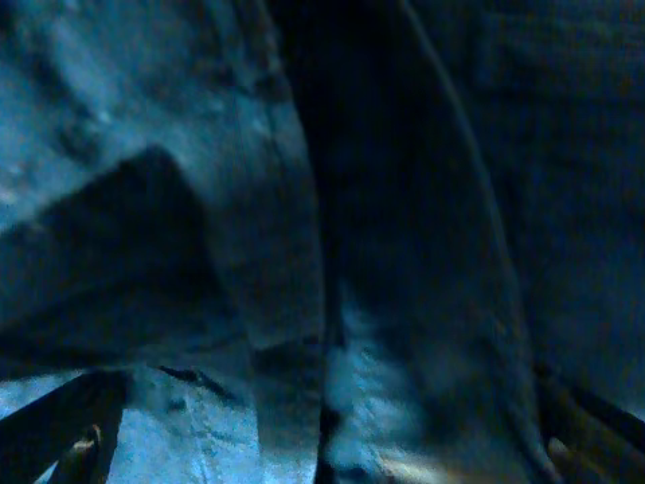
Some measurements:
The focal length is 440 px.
Measured from the camera, the spot at (571,210) is 3.5 in away.
Measured from the camera, the spot at (573,285) is 3.6 in away.
Measured from the camera, the spot at (191,461) is 4.1 in away.
Measured from the camera, the spot at (27,455) is 2.6 in away.
Measured from the camera, the spot at (542,49) is 3.3 in away.
Measured from the camera, the spot at (438,328) is 3.5 in away.
Measured from the camera, the spot at (449,101) is 3.2 in away.
